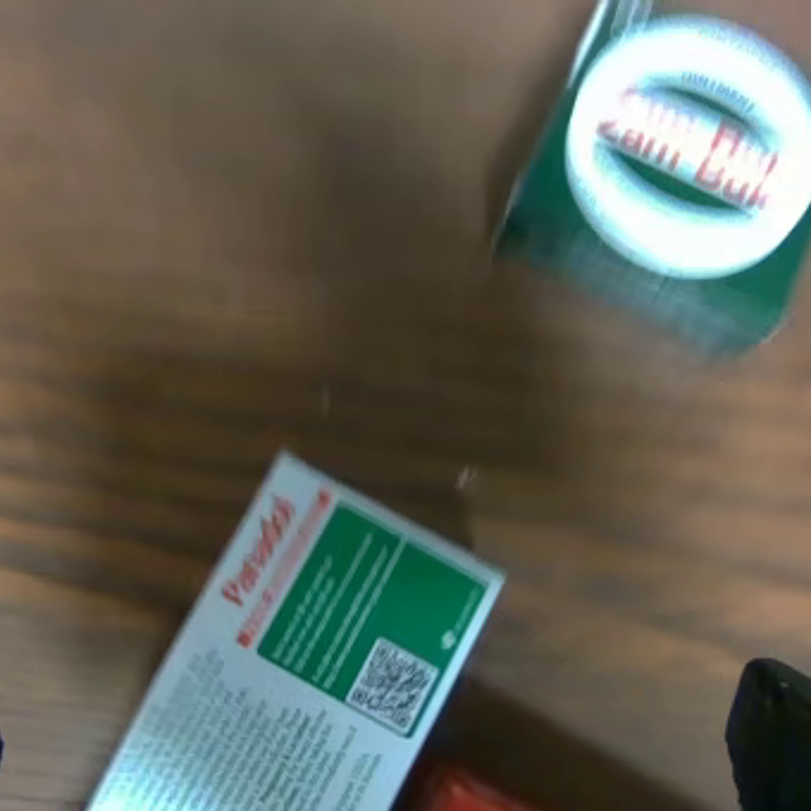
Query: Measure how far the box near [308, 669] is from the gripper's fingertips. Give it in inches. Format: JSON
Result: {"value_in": 2.2}
